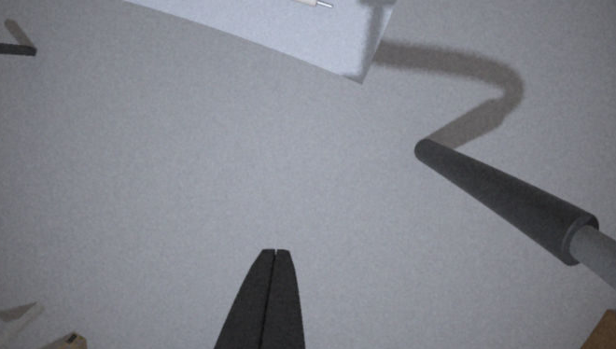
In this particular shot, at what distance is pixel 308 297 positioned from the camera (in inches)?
52.85

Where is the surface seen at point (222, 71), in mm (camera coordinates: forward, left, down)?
(1128, 317, -375)

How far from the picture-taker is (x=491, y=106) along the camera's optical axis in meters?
1.125

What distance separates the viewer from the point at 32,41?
1.099 metres

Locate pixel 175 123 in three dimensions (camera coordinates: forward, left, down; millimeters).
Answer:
(1180, 515, -191)

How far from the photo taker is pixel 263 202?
1.244 meters

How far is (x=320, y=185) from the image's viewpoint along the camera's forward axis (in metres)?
1.220

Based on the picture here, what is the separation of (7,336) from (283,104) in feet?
6.509

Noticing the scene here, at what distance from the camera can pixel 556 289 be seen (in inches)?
52.47

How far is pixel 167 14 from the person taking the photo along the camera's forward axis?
1.077 m

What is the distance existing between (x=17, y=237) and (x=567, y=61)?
9.853 feet

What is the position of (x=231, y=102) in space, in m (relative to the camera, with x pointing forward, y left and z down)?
(1.155, 0.284, -0.263)

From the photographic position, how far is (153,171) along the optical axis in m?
1.228

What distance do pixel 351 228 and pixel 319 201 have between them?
0.168 meters

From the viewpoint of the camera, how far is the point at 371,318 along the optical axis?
1.366m

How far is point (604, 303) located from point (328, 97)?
217.5 centimetres
